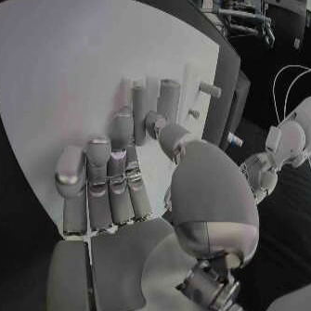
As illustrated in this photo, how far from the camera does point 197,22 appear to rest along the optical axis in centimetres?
16.6

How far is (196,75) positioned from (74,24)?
21.0 centimetres

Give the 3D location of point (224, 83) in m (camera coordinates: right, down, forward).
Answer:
(0.252, -0.206, 0.384)

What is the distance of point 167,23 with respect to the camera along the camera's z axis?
12.6cm

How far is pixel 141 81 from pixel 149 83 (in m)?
0.01

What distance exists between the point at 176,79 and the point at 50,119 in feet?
0.57

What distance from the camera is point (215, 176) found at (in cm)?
6.4

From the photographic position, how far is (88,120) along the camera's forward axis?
10.8 cm

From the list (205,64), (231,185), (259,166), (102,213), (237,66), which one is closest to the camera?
(231,185)

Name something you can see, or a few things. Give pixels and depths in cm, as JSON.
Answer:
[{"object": "grey block", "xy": [168, 98], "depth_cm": 14.1}]

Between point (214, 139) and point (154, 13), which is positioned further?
point (214, 139)

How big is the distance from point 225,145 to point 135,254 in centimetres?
115.3

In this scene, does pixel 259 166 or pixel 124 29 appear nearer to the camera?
pixel 124 29

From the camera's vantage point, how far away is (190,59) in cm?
18.4

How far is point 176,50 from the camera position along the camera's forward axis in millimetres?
156

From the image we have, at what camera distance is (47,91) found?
70mm

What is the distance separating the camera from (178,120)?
0.721ft

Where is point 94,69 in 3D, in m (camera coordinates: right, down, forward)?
(-0.055, -0.062, 0.093)
